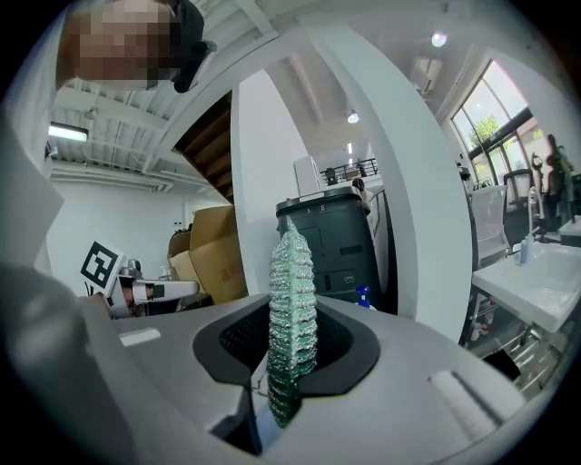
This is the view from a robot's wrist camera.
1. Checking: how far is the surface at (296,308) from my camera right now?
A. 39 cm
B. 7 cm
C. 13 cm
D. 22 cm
B.
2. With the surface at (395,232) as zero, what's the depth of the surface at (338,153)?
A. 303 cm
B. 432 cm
B.
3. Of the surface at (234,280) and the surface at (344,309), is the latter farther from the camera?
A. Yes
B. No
B.
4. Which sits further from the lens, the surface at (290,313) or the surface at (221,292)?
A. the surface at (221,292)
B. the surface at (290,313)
A.
